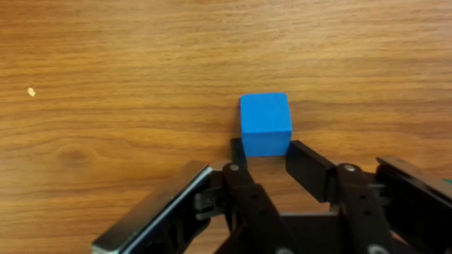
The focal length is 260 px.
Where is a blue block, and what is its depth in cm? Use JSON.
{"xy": [266, 116], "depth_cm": 15.5}
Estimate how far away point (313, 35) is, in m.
0.17
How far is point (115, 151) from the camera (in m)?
0.17
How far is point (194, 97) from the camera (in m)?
0.17
